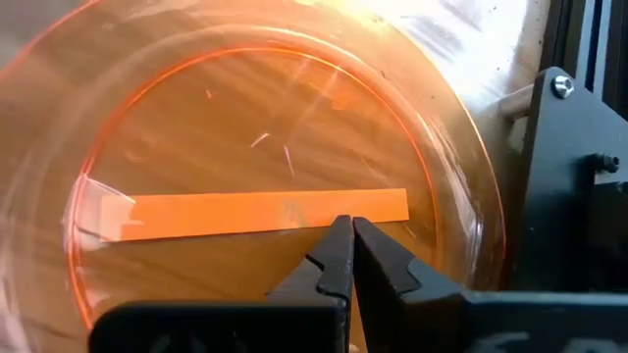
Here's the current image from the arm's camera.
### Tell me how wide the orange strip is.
Around 1.2 centimeters.

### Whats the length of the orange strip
Around 9.9 centimeters.

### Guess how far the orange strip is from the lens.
Around 8.7 centimeters.

